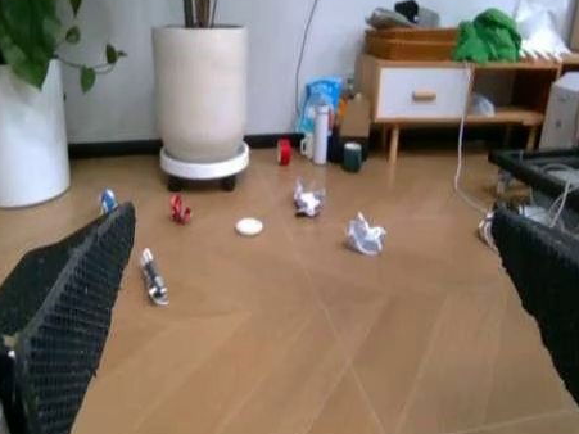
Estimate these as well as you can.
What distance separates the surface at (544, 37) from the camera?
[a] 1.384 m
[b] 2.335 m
[b] 2.335 m
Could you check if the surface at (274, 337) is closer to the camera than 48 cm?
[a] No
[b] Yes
[a] No
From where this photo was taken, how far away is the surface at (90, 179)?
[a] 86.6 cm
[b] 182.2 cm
[b] 182.2 cm
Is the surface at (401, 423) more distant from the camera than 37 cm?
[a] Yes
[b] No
[a] Yes
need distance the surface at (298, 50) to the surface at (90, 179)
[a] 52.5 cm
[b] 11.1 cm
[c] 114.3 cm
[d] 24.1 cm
[c] 114.3 cm
